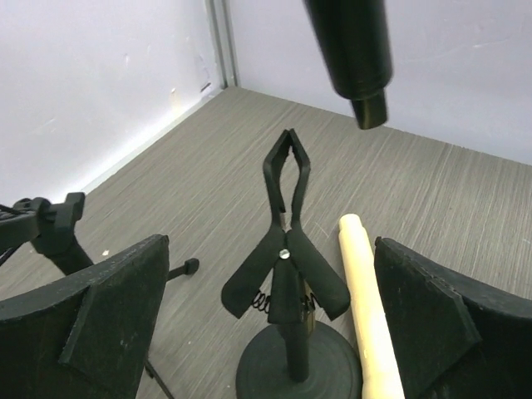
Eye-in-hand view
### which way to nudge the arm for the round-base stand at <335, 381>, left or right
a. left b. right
b.

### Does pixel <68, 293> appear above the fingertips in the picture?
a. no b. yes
a.

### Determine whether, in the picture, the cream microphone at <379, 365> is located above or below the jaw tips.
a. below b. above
a.

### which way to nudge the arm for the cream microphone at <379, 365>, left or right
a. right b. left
a.

